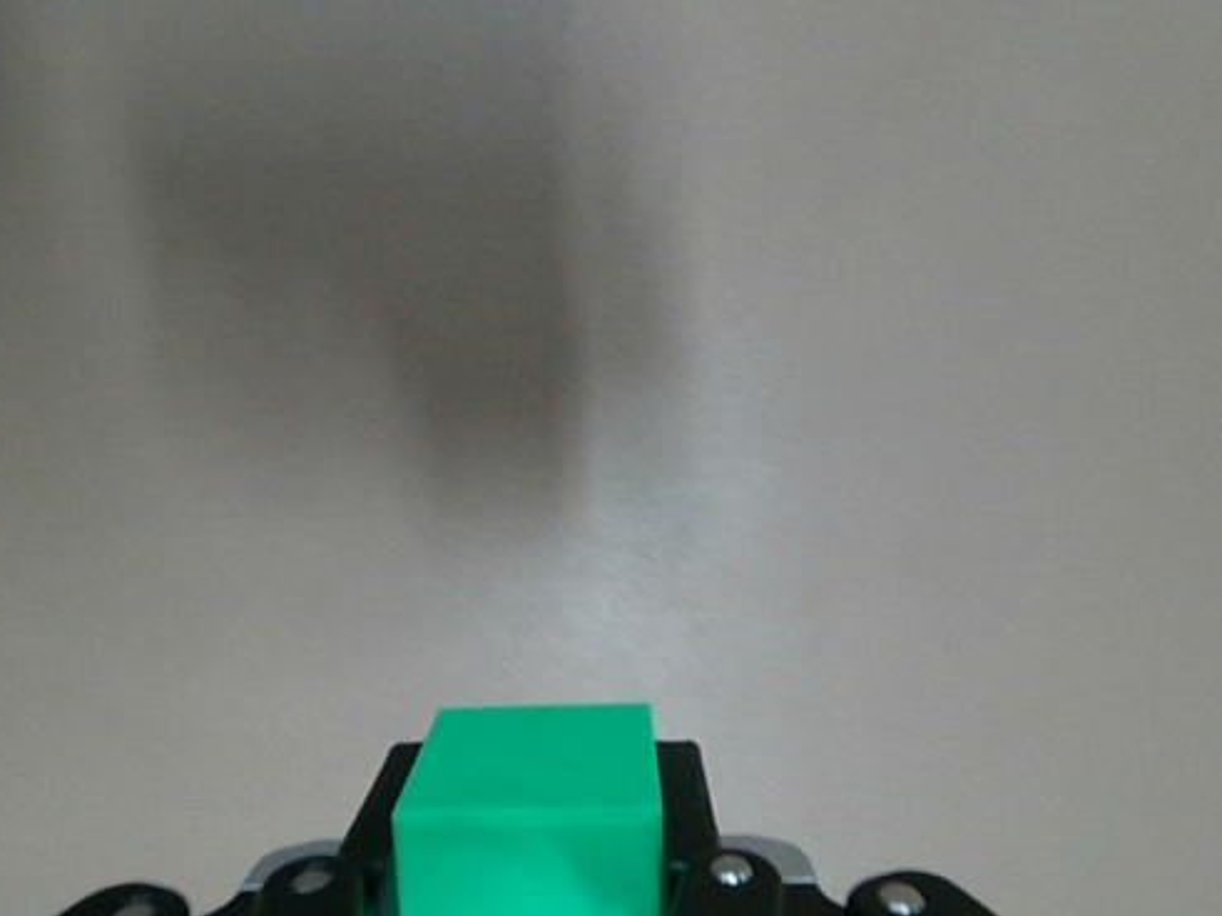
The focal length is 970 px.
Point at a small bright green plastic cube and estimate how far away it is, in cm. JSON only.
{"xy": [528, 817], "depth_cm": 12.3}
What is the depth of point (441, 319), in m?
0.264
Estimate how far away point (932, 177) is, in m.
0.267
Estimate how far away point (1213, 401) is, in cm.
28.0
